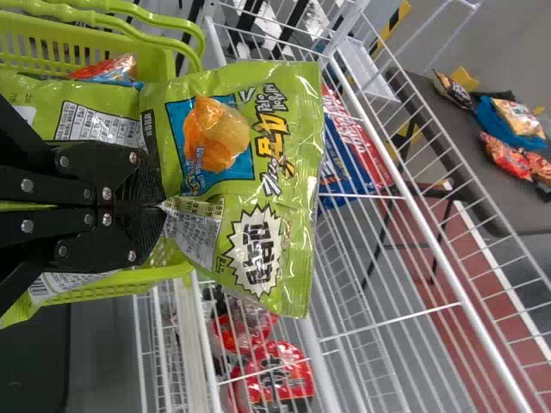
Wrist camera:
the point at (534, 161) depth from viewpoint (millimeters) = 1338
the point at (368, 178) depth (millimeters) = 542
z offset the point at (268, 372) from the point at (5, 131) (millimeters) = 518
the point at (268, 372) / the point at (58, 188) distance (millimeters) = 596
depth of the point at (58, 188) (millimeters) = 107
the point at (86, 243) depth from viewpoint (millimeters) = 123
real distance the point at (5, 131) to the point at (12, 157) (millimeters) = 14
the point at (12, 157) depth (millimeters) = 105
